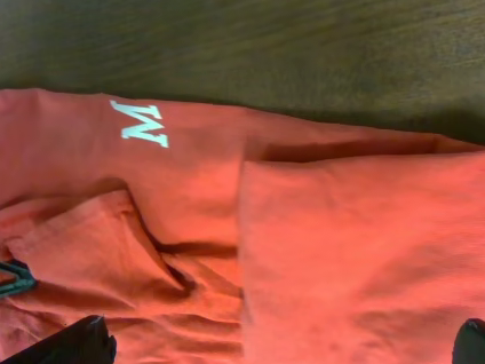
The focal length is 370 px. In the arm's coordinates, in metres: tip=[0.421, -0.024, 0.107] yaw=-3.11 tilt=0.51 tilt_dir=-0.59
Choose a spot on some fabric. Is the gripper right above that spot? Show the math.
Fabric: at (281, 246)
Spot straight below the gripper: (367, 245)
Gap right in the image ≈ -0.045 m
Gap up in the image ≈ -0.005 m
Image right, in the arm's axes = (cos(yaw), sin(yaw)) = (cos(-3.11), sin(-3.11)) = (-1.000, -0.032)
Image up, in the arm's axes = (-sin(yaw), cos(yaw)) = (0.032, -1.000)
Move = gap right × image right + gap up × image up = -0.045 × (-1.000, -0.032) + (-0.005) × (0.032, -1.000) = (0.045, 0.006) m
Target = tip + move = (0.421, -0.024) + (0.045, 0.006) = (0.466, -0.018) m
Distance to move = √(0.045² + 0.006²) = 0.045 m
Lined up (within 0.02 m)? 0.045 ≥ 0.02, so no
